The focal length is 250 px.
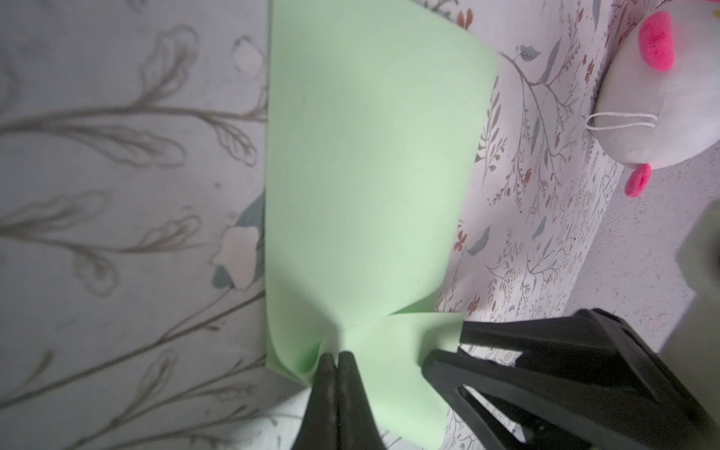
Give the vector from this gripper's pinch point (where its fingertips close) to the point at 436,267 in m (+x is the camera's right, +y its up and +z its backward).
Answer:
(0.050, 0.030, -0.033)

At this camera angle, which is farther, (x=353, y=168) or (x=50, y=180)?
(x=353, y=168)

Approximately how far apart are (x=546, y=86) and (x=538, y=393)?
164 millimetres

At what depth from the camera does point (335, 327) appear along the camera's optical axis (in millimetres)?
93

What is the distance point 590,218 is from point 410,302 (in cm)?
49.5

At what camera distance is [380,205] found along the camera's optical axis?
90 millimetres

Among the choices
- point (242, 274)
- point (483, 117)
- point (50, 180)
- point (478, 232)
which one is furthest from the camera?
point (478, 232)

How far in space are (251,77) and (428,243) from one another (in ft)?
0.310

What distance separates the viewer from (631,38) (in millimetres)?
204

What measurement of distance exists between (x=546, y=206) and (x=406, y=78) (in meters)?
0.229

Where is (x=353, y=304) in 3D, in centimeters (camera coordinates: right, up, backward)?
(0.5, -2.9, -9.6)

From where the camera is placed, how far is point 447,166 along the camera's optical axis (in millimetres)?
110

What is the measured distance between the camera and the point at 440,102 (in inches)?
3.77

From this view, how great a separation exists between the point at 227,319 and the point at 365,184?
0.179 feet

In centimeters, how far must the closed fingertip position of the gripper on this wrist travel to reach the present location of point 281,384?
2.1

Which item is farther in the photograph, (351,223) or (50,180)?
(351,223)

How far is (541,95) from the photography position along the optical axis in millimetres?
156

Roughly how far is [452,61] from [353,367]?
0.109 m

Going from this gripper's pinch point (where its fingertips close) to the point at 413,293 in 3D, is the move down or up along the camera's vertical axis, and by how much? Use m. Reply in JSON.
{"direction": "up", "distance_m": 0.020}

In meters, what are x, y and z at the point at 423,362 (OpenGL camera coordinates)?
(0.042, -0.066, -0.127)

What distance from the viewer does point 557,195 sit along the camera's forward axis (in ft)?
0.809

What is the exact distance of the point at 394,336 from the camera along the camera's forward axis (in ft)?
0.379

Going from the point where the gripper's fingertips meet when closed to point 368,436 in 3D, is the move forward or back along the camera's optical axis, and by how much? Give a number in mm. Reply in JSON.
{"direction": "back", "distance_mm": 35}

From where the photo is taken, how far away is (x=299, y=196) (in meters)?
0.070

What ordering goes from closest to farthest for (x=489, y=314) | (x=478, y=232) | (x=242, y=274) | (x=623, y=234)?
(x=242, y=274)
(x=478, y=232)
(x=489, y=314)
(x=623, y=234)

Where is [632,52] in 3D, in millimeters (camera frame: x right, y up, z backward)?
(236, 128, -203)

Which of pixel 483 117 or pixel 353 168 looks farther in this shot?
pixel 483 117
